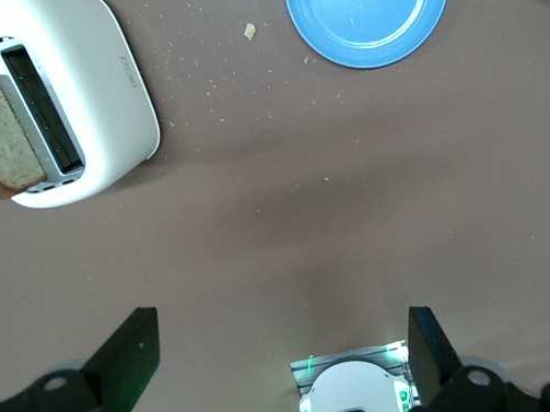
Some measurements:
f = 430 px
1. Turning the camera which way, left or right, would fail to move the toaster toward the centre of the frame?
right
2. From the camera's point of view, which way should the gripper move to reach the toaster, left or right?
left
